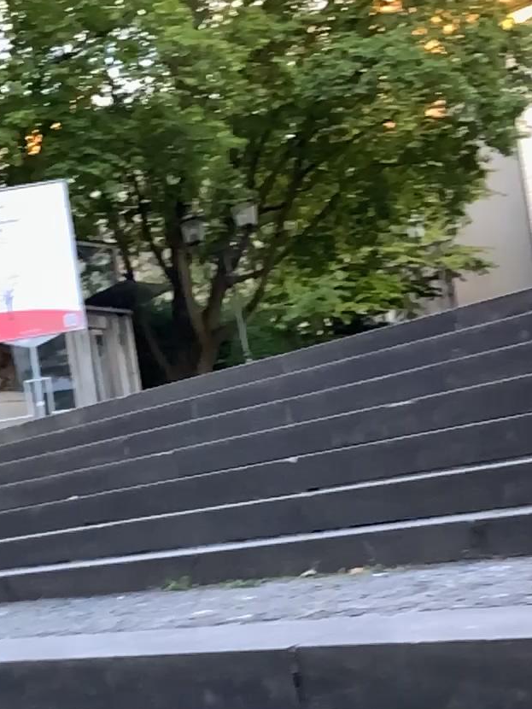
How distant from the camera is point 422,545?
4.45 metres

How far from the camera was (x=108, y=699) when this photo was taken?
310 cm

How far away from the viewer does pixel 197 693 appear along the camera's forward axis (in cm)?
291

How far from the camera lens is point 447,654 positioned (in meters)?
2.52
